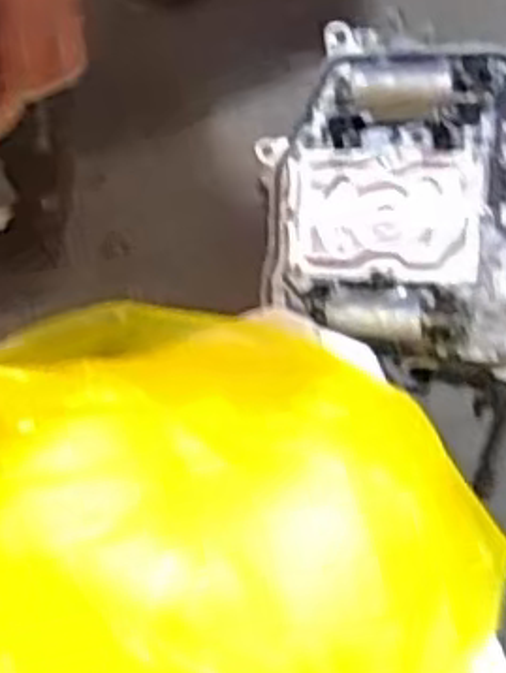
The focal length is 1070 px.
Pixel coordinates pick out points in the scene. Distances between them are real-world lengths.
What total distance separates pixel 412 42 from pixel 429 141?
94 mm

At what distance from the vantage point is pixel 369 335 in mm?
715

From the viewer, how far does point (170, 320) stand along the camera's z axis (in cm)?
65.5

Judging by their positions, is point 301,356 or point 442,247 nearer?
point 301,356

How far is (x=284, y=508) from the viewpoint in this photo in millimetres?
750

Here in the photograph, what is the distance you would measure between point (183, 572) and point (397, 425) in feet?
0.85

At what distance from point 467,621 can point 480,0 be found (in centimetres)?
58.6

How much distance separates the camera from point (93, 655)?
0.67 m

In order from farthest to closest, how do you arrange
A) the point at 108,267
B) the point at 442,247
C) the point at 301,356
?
1. the point at 108,267
2. the point at 442,247
3. the point at 301,356

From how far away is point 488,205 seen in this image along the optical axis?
0.73 metres

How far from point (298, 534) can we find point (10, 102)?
1.439ft

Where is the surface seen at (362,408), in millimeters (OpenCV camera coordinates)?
(65, 43, 645)

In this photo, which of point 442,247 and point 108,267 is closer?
point 442,247

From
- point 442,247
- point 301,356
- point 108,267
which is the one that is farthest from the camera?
point 108,267

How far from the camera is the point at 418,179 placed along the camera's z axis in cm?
73.2

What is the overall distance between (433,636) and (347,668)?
63mm

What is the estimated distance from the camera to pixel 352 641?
0.64 meters

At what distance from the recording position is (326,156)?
0.76 m

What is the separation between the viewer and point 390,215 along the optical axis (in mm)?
740

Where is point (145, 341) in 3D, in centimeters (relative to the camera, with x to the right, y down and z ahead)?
(-6.6, 0.3, 65.9)

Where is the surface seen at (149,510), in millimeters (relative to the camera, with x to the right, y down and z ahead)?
(-72, 121, 752)

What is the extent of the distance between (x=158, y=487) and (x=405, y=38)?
1.210 feet
